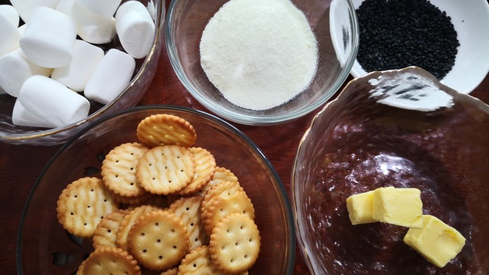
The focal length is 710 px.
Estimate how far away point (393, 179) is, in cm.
43.3
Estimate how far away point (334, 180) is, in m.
0.427
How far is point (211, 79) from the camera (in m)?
0.447
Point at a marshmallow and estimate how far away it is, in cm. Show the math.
Pixel: (52, 101)
Edge pixels: (21, 88), (87, 115)
Apparent size = sqrt((87 - 21)^2 + (115 - 88)^2) = 71 px
Actual size ≈ 4.1 cm
Distance from the camera = focal length * actual size / apparent size = 710 * 4.1 / 71 = 41.0 cm
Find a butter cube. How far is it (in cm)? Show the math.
Pixel: (435, 240)
Edge pixels: (407, 231), (461, 250)
Apparent size = sqrt((461 - 407)^2 + (250 - 231)^2) = 57 px
Actual size ≈ 3.2 cm
Distance from the camera = focal length * actual size / apparent size = 710 * 3.2 / 57 = 39.9 cm
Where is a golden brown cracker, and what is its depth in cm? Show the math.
Pixel: (84, 206)
Edge pixels: (66, 229), (103, 182)
Apparent size = sqrt((103 - 66)^2 + (229 - 182)^2) = 60 px
Actual size ≈ 3.4 cm
Distance from the camera = focal length * actual size / apparent size = 710 * 3.4 / 60 = 40.2 cm
